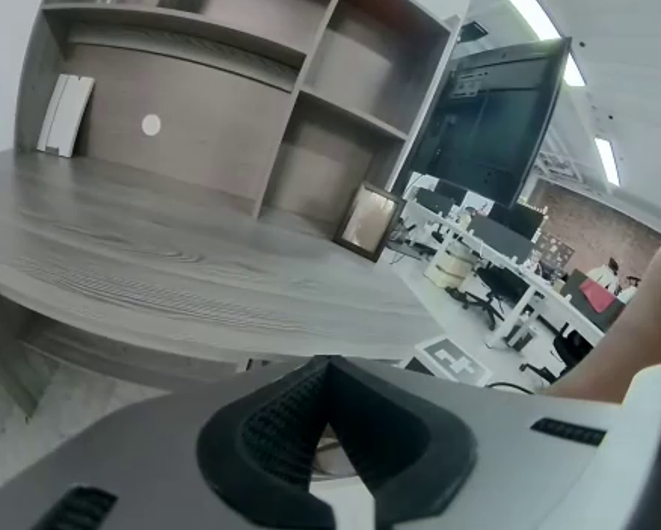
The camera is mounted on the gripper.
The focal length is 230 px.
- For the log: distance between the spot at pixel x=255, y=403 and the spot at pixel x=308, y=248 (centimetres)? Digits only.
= 37.1
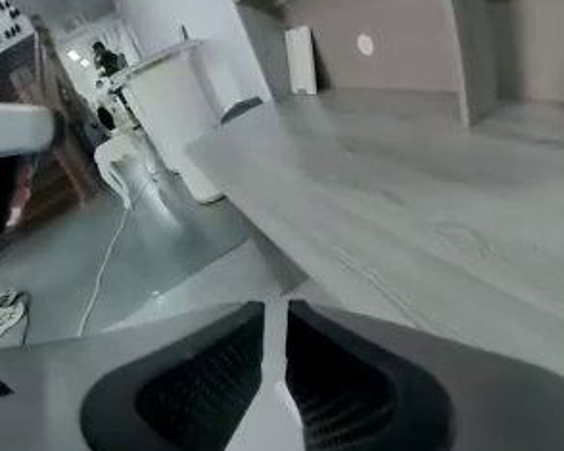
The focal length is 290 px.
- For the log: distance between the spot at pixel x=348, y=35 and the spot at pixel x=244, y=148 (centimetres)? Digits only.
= 38.4
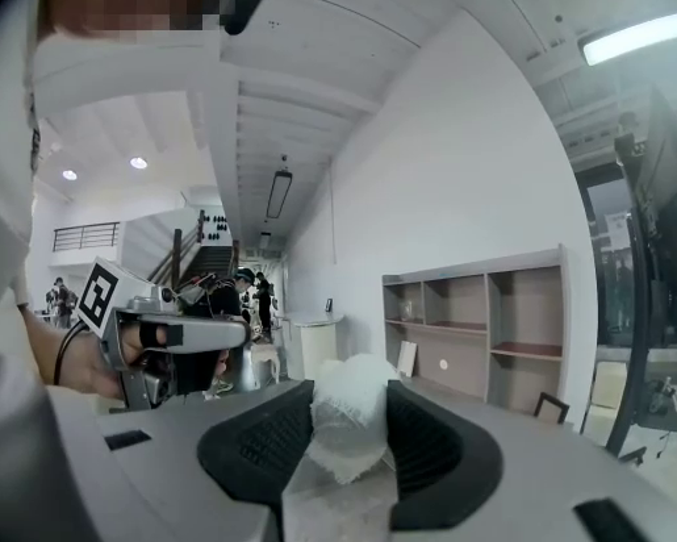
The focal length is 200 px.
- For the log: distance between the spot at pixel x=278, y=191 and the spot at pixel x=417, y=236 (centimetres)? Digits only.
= 202.0
